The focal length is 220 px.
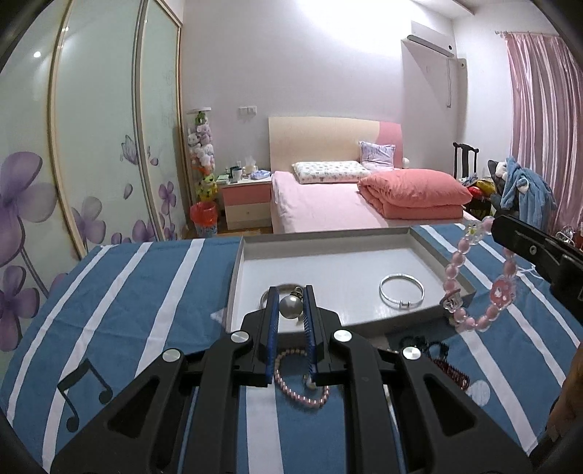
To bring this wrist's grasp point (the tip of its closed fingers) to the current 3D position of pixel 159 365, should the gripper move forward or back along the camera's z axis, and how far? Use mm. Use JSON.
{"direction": "back", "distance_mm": 77}

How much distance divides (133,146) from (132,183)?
24.9 centimetres

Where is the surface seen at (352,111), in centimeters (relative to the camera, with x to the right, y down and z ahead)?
(64.5, -132.7, 205.8)

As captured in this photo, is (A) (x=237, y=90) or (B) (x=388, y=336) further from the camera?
(A) (x=237, y=90)

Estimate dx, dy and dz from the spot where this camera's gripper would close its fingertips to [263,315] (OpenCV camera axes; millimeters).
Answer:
(-12, -2, -40)

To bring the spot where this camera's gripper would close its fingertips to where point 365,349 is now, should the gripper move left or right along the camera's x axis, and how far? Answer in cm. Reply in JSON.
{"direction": "right", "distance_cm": 2.5}

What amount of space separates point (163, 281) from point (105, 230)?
0.912 m

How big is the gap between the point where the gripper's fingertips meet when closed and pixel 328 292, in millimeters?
184

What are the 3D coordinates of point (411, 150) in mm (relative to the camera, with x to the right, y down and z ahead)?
(1468, -1054, 2320)

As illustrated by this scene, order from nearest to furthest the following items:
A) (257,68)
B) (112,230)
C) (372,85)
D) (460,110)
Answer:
(112,230), (257,68), (372,85), (460,110)

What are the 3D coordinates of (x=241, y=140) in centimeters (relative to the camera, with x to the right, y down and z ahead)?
(-49.5, -95.7, 205.9)

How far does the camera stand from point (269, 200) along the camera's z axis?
6.604 feet

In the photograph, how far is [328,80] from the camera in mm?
1882

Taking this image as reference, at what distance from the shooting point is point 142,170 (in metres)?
1.234

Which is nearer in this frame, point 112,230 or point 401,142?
point 112,230

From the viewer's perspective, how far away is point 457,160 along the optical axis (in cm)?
206.8

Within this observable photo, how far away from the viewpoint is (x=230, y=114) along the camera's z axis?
6.311 ft

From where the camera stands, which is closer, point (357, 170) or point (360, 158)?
point (357, 170)

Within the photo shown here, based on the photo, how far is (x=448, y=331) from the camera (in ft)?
0.712

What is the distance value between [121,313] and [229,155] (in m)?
2.113

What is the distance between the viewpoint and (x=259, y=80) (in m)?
1.806

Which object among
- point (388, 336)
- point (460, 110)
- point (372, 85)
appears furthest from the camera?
point (460, 110)

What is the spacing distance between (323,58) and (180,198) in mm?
2027

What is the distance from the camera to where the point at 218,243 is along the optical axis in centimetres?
42.8

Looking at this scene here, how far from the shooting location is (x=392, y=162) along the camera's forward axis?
215.6cm

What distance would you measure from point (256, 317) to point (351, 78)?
256.6 cm

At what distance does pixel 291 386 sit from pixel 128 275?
1.111 ft
